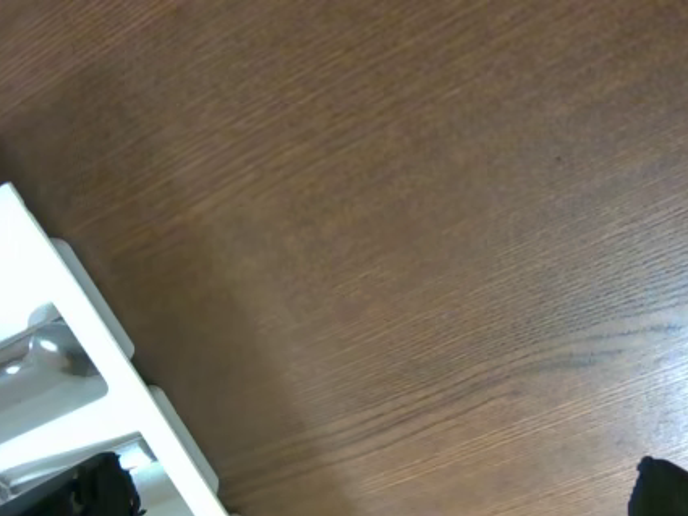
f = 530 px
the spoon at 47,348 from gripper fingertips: 33.1 centimetres
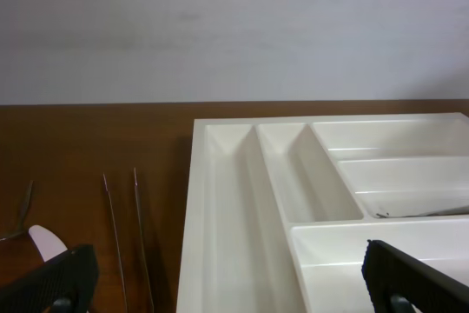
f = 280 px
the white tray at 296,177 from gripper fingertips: 30.4 centimetres
